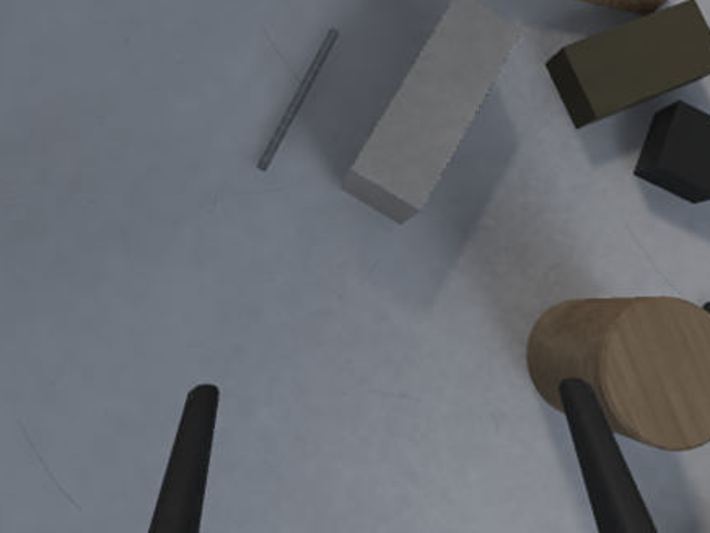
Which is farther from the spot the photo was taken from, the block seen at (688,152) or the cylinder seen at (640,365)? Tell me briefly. The block is the farther one.
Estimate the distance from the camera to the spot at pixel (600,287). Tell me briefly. 0.266 m, roughly.
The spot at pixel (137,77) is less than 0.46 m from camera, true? Yes.
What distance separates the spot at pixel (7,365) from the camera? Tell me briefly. 0.235 m, roughly.
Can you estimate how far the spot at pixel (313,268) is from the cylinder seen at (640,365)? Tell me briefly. My estimate is 0.128 m.
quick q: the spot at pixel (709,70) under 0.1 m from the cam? No.
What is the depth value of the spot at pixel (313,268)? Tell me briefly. It's about 0.252 m away.
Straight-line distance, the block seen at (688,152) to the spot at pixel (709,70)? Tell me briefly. That's roughly 0.041 m.
